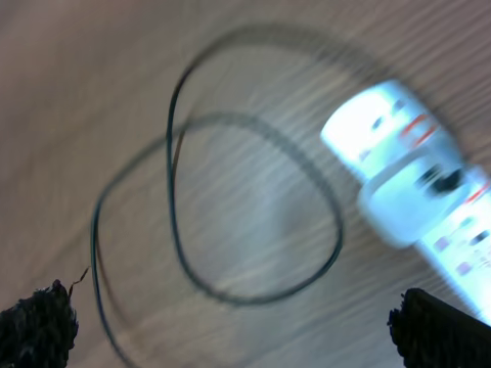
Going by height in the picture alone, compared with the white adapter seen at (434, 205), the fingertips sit lower.
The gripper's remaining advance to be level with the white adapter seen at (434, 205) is 11.5 centimeters.
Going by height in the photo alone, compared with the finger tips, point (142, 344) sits lower.
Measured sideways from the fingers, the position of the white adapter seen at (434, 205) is 12.3 centimeters to the right.
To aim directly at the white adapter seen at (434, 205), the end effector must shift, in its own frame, down.
